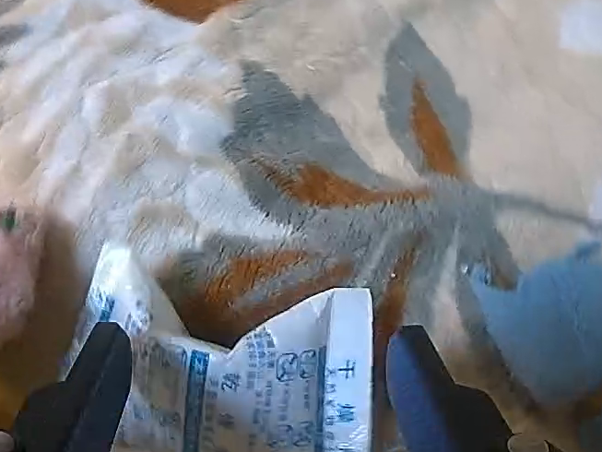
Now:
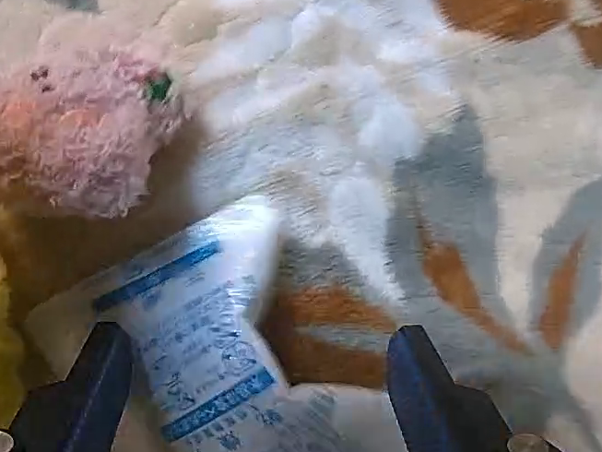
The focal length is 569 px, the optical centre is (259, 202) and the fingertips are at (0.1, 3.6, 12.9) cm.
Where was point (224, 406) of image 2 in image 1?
[197, 400]
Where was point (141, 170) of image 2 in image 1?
[20, 275]
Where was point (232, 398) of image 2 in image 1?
[196, 390]
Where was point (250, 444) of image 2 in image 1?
[239, 411]
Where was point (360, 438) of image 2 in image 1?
[317, 344]
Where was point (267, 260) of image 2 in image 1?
[146, 280]
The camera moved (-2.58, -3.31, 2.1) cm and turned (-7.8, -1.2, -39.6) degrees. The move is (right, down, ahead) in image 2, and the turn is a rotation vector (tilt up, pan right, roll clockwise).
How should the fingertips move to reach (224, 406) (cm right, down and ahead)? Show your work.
Same point in image 1: (197, 400)
Lens distortion: small
Without the rotation = (197, 400) rotated by (7.8, 1.2, 39.6) degrees = (127, 245)
Parallax in y = 245 − 406 = -161 px
Pixels from centre = 245 − 202 = 43 px
Depth = (focal length × move down − pixels from centre × move ahead) / parallax = (569 × (-3.31) − 43 × 2.1) / (-161) = (-1883.39 − 90.3) / (-161) = -1973.69 / (-161) = 12.3 cm
Right of the camera ≈ -0.8 cm
Down from the camera ≈ 4.6 cm
Offset = (right, down, depth) − fingertips = (-0.8, 4.6, 12.3) − (0.1, 3.6, 12.9) = (-0.9, 1.0, -0.6) cm
If I closed now, would that point be between the fingertips? yes
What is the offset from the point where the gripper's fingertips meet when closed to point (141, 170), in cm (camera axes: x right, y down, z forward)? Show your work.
Same point in image 1: (20, 275)
Lens distortion: noticeable, but triangulation still works here
Without the rotation = (20, 275) rotated by (7.8, 1.2, 39.6) degrees = (65, 38)
Parallax in y = 38 − 170 = -132 px
Pixels from centre = 38 − 202 = -164 px
Depth = (focal length × move down − pixels from centre × move ahead) / parallax = (569 × (-3.31) − (-164) × 2.1) / (-132) = (-1883.39 − (-344.4)) / (-132) = -1538.99 / (-132) = 11.7 cm
Right of the camera = (x − centre x) × depth / focal length = (141 − 259) × 11.7 / 569 = -2.4 cm
Down from the camera = (y − centre y) × depth / focal length = (170 − 202) × 11.7 / 569 = -0.7 cm
Offset = (right, down, depth) − fingertips = (-2.4, -0.7, 11.7) − (0.1, 3.6, 12.9) = (-2.5, -4.3, -1.2) cm
If I closed now, would that point be between the fingertips? no
